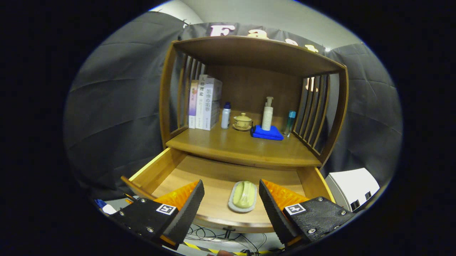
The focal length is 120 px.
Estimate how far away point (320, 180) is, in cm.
24.1
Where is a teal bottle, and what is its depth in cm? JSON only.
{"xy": [289, 123], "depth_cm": 50.9}
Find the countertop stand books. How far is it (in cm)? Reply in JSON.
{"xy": [205, 103], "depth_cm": 44.8}
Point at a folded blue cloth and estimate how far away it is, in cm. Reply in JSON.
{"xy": [267, 133], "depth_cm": 47.6}
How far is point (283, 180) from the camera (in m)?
0.367
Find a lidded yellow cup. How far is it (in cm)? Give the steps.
Position in the image: (243, 121)
Opposite edges: (233, 120), (251, 123)
Apparent span = sqrt((251 - 233)^2 + (123 - 120)^2) = 18 px
Physical span: about 8.0 cm
Distance from the camera = focal length * physical span / apparent span = 120 * 8.0 / 18 = 53.3 cm
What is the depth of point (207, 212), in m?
0.229
